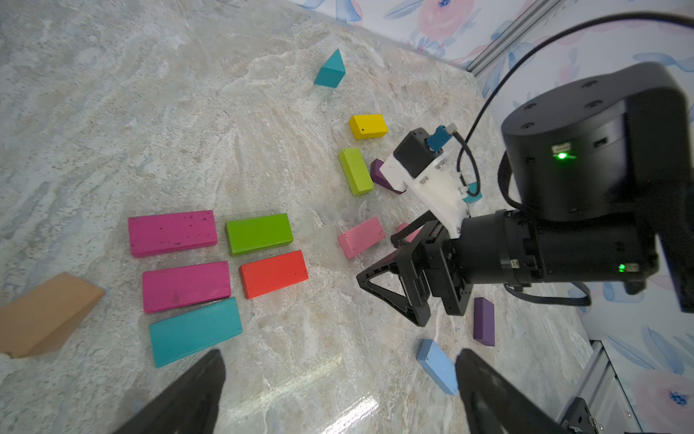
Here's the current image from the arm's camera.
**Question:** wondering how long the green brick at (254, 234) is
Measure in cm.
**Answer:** I make the green brick at (254, 234) about 5.8 cm.

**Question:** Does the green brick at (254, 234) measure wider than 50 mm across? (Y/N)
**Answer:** N.

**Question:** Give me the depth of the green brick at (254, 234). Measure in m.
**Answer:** Depth: 0.234 m.

